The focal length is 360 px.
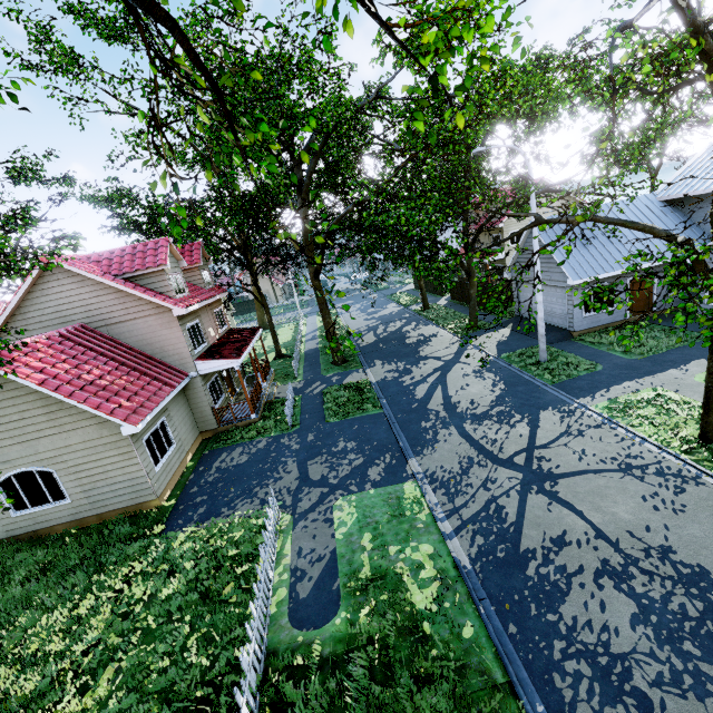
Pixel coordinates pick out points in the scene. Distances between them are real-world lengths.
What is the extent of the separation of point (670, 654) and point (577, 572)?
1.77 meters

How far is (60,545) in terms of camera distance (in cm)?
1176

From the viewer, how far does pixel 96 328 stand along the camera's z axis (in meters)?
15.7

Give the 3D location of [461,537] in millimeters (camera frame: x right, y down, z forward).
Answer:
(2690, 4626, 9109)

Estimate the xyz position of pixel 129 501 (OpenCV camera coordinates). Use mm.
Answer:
(-8039, 5155, 12641)

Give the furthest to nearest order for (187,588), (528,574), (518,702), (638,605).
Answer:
(187,588) → (528,574) → (638,605) → (518,702)

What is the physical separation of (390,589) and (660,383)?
42.3 ft

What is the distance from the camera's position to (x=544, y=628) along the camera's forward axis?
6.73 m

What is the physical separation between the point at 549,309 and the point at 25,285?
1035 inches

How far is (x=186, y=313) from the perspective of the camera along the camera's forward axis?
1712cm

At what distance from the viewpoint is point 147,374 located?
48.2 ft

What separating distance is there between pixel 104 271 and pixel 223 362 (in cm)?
627

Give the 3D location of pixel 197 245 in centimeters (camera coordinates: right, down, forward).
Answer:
(-931, -650, 2091)

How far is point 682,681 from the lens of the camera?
562 centimetres

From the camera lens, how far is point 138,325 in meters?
15.8

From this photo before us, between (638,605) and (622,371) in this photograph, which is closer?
(638,605)

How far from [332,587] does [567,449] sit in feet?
27.1

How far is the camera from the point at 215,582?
8.82 meters

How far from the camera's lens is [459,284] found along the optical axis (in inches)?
1353

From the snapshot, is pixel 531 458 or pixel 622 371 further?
pixel 622 371

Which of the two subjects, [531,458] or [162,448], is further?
[162,448]

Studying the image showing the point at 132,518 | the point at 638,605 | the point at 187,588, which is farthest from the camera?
the point at 132,518

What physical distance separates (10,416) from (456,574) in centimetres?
1405
